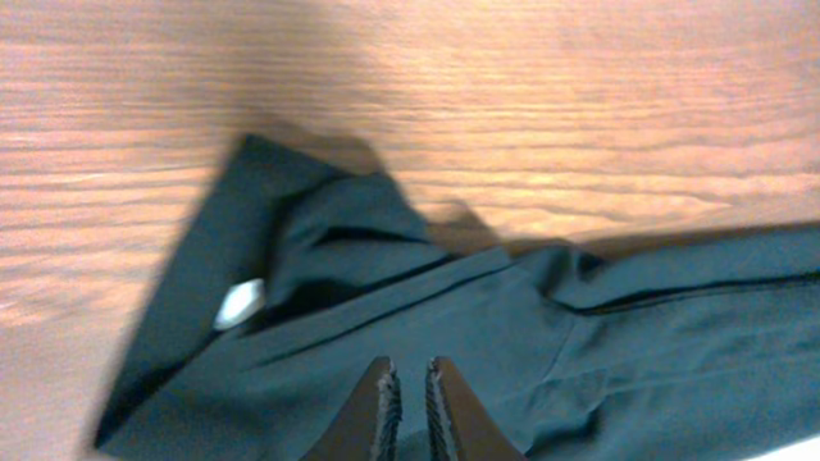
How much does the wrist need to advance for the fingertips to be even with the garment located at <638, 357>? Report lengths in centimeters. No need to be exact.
About 15 cm.
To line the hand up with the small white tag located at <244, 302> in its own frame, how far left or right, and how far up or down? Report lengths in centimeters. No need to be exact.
9 cm left; 6 cm down.
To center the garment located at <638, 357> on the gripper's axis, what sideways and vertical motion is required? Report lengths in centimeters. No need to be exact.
16 cm right; 14 cm down.
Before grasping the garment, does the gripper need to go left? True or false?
False.
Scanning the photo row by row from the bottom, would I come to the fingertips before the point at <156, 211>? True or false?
True.
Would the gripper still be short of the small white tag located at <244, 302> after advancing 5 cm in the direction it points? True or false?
True.
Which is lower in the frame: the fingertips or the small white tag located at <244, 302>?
The fingertips.
